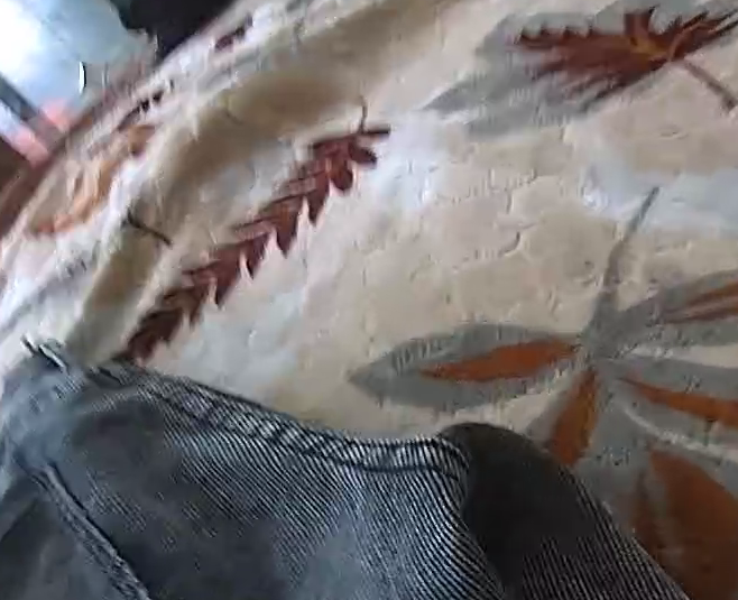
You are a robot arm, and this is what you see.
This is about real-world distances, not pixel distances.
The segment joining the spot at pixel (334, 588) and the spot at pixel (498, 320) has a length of 4 inches.
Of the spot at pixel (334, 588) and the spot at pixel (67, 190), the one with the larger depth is the spot at pixel (67, 190).
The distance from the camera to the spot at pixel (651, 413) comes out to 7 inches.
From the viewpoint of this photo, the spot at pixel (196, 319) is 12 inches away.
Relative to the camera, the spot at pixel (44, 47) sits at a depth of 41 inches.
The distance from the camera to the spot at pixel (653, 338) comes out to 7 inches.
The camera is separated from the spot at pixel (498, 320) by 8 inches.
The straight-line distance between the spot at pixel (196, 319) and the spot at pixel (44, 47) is 39 inches.
